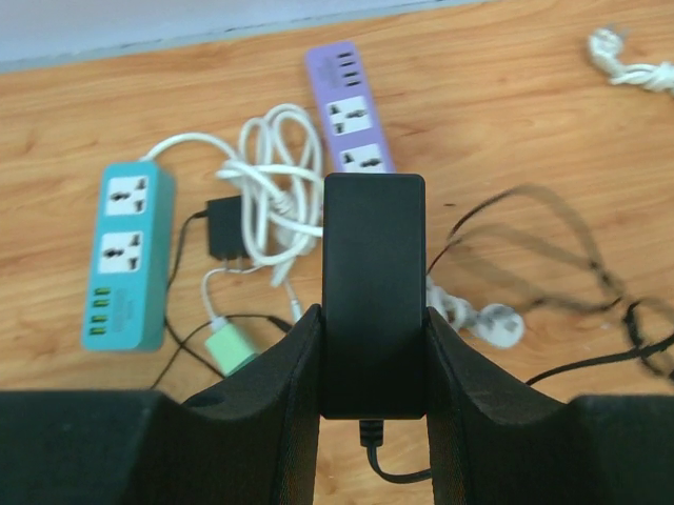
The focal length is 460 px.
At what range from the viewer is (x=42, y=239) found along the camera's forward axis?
16.82 inches

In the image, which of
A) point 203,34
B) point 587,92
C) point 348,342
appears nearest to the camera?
point 348,342

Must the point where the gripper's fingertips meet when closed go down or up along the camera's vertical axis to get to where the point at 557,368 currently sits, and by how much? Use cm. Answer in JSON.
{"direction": "down", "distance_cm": 7.7}

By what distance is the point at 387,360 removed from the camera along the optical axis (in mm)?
123

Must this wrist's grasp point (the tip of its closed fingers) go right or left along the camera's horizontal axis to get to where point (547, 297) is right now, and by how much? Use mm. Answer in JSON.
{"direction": "right", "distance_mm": 169}

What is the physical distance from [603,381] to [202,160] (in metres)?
0.405

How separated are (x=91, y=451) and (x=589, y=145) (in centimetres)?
47.5

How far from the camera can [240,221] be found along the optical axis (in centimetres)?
38.8

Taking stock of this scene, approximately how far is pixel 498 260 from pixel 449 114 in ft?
0.497

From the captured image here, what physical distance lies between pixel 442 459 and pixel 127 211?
0.362 metres

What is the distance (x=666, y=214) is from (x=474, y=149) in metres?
0.186

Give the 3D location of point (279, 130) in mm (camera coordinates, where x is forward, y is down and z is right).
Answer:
(400, -105, -49)

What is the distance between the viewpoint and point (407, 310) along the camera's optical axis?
0.407 feet

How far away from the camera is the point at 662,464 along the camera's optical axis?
2.9cm

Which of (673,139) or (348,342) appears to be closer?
(348,342)

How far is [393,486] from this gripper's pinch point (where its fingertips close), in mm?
261

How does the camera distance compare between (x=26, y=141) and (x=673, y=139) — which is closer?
(x=673, y=139)

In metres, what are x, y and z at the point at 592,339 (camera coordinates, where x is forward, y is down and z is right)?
(0.367, 0.074, 0.217)

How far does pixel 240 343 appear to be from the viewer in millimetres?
348

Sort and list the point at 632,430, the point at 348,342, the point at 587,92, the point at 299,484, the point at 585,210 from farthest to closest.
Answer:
the point at 587,92 > the point at 585,210 > the point at 348,342 > the point at 299,484 > the point at 632,430

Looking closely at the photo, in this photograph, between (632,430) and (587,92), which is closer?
(632,430)

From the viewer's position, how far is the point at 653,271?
378 millimetres

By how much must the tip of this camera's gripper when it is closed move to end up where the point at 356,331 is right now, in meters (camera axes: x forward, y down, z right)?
(-0.024, 0.002, -0.008)

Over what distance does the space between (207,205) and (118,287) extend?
95 mm

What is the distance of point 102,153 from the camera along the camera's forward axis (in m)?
0.448

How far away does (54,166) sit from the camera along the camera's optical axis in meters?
0.447

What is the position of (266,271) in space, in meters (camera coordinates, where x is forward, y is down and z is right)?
(0.404, 0.017, -0.060)
